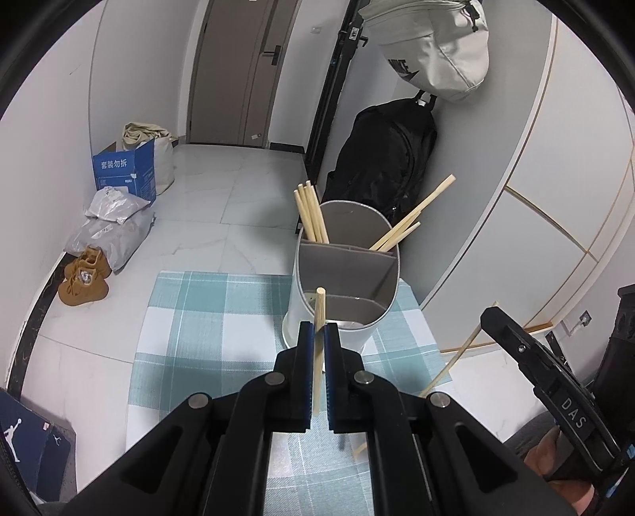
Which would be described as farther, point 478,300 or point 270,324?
point 478,300

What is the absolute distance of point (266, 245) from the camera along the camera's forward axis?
1.12 metres

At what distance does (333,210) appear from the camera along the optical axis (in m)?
0.26

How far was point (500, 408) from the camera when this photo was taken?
72.2cm

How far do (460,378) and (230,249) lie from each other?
1.15 metres

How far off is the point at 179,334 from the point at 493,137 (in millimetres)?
572

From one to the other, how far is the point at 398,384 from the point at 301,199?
271mm

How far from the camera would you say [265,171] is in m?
1.79

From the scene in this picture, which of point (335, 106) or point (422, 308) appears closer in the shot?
point (422, 308)

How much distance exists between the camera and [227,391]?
247 mm

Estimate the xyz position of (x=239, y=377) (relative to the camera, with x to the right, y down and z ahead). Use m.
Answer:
(-0.093, 0.128, 0.264)

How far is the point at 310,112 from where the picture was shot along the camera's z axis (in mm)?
2043

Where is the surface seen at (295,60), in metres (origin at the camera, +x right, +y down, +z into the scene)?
(-0.198, -1.941, 1.633)

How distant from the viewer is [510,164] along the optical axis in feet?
0.87

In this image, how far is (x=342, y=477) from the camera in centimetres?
19.6

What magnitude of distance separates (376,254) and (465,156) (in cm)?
30.7

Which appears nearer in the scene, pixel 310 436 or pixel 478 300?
pixel 310 436

